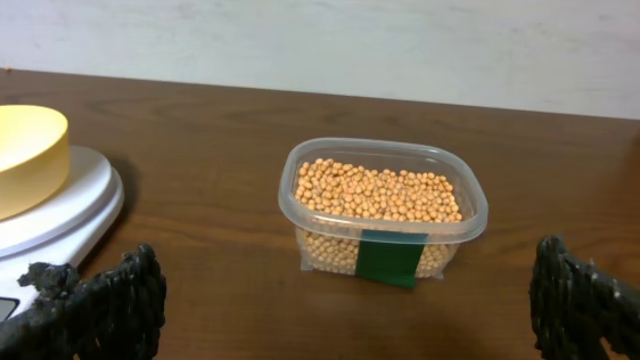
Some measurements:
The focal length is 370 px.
**Would shoving the scale located at (51, 235) rightward bring it closer to the middle of the picture?**
yes

**Does dragging the pale-yellow bowl located at (23, 130) leftward take it away from the middle of the image?**
yes

**After spinning the image a half circle, would the scale located at (51, 235) lie right or left of centre?**
right

